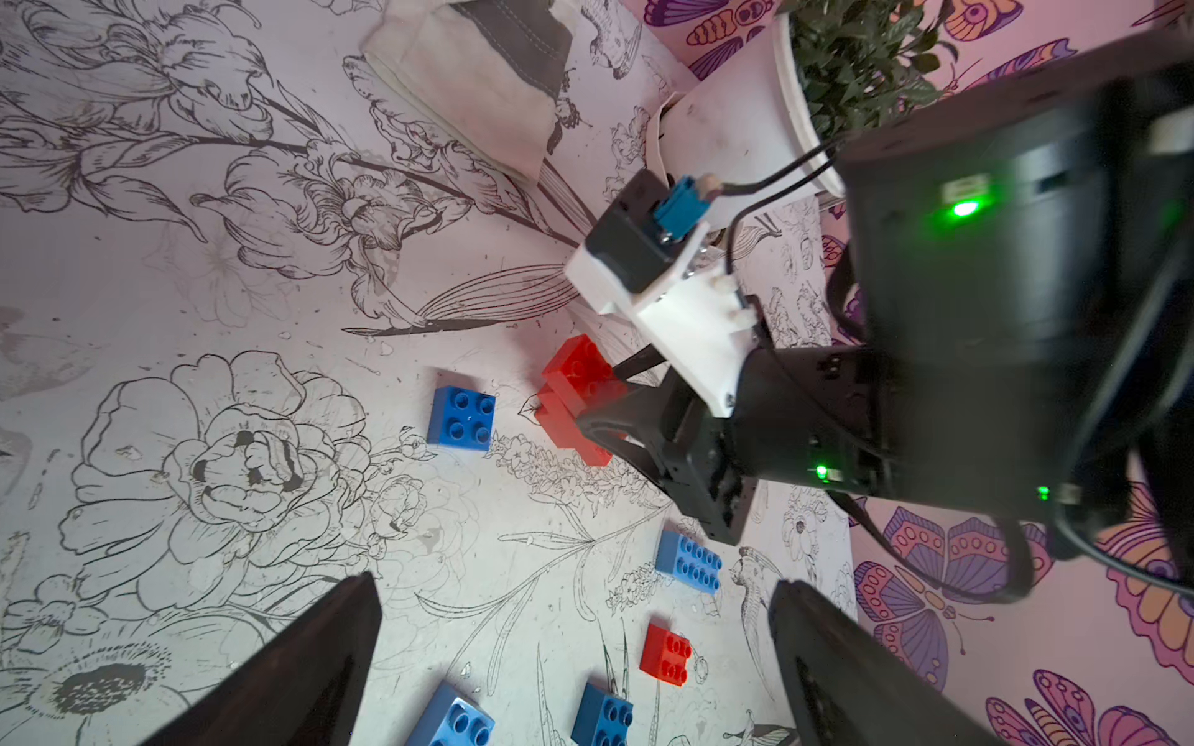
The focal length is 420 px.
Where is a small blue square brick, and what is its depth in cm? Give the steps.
Location: (462, 410)
Edges: (432, 413), (492, 422)
Apparent span = sqrt((492 - 432)^2 + (422 - 413)^2) = 61 px
Physical span: about 3.4 cm
Depth = focal length * physical span / apparent span = 420 * 3.4 / 61 = 23.4 cm
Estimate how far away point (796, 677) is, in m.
0.09
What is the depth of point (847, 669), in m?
0.07
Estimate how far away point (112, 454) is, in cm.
16.5
